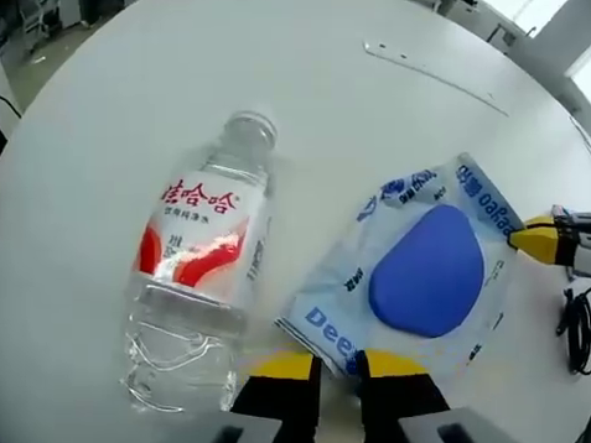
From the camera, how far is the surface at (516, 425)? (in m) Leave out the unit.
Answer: 0.110
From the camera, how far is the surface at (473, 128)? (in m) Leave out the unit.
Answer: 0.263
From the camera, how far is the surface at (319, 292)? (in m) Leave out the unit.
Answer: 0.136
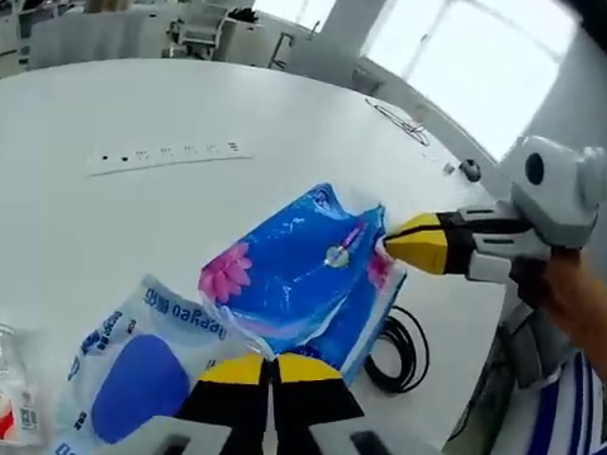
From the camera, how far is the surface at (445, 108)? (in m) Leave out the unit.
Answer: 1.955
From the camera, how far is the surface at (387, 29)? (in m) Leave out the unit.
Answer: 2.057
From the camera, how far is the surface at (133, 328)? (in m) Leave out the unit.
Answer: 0.192
